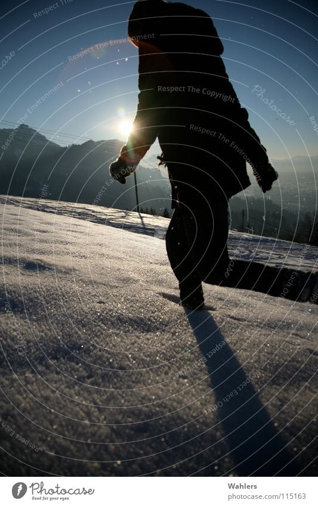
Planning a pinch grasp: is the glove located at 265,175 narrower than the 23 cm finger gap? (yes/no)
yes
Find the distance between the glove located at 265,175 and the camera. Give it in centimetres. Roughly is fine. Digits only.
149
